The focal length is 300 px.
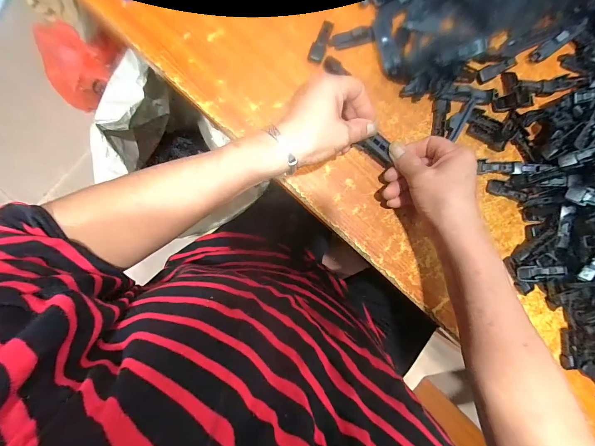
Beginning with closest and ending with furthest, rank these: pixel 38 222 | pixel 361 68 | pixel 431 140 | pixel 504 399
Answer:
pixel 38 222
pixel 504 399
pixel 431 140
pixel 361 68

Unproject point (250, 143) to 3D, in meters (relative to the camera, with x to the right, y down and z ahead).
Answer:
(-0.041, -0.069, 0.259)

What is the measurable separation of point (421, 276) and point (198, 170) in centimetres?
28.5

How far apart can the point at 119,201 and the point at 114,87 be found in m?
0.35

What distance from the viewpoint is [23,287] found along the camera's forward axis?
159 millimetres

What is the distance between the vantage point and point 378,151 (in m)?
0.34

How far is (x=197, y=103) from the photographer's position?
0.34 metres

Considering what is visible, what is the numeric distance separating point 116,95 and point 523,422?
0.64 metres

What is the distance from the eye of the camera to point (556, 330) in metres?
0.38

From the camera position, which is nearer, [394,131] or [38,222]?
[38,222]

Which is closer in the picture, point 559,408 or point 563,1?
point 559,408

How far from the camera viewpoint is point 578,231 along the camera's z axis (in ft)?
1.11

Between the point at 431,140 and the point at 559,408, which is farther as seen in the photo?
the point at 431,140

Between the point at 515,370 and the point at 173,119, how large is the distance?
0.85m

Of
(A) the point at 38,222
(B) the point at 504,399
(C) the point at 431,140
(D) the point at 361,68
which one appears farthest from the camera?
(D) the point at 361,68

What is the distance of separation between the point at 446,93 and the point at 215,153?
0.29 m

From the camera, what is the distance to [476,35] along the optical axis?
34.7 centimetres

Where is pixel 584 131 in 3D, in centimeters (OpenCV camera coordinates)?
(31.8, -10.1, 33.0)

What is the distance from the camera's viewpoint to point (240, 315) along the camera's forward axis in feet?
0.66

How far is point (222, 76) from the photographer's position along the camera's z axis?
0.34 meters

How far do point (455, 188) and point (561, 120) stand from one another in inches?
7.55

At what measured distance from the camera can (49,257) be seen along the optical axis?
20.1cm

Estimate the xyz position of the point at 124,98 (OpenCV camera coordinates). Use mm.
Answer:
(-278, -201, 479)
